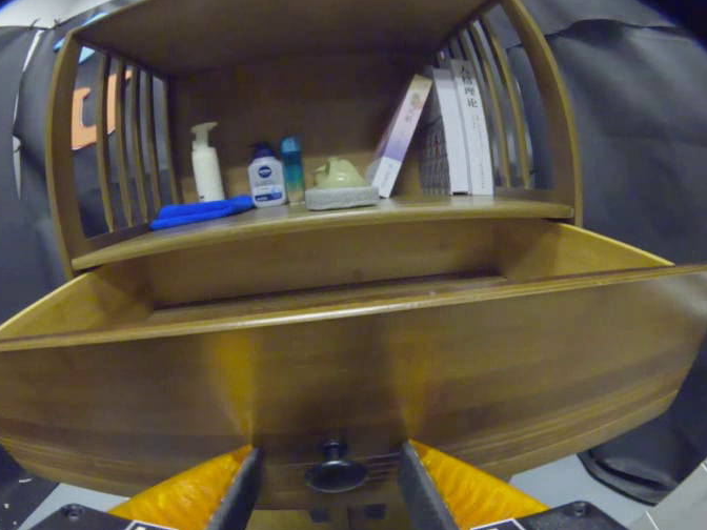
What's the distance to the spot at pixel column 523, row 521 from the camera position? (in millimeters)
Somewhere near 54mm.

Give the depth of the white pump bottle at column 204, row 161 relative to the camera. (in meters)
Approximately 0.51m.

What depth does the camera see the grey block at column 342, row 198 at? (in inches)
Roughly 13in.

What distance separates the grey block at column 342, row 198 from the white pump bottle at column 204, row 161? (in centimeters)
Somewhere around 33cm.

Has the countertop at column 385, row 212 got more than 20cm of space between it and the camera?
Yes

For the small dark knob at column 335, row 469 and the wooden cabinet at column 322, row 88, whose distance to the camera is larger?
The wooden cabinet, I'd say.

